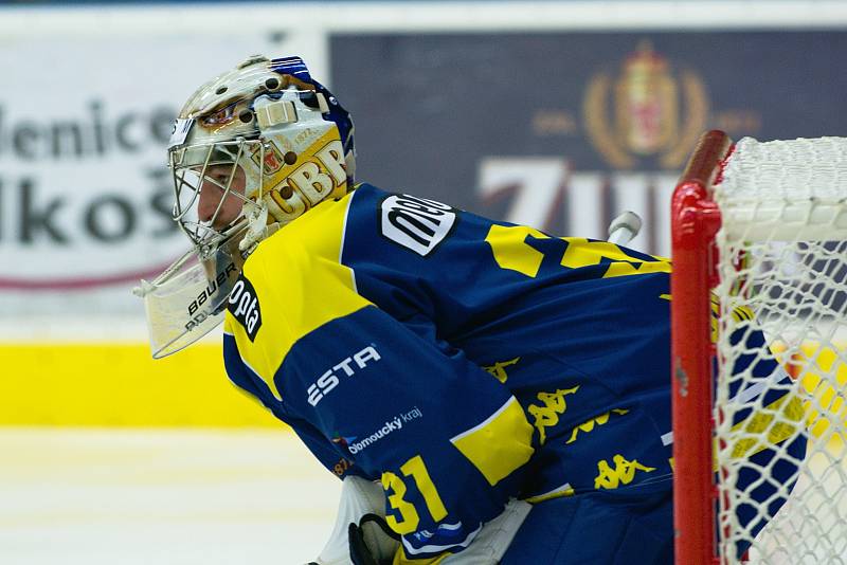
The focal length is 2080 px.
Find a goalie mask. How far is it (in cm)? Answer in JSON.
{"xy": [244, 183], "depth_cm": 283.4}
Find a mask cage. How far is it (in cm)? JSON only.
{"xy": [201, 179], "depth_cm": 282.2}
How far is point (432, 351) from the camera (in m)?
2.468
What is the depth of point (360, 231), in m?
2.573
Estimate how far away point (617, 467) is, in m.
2.536
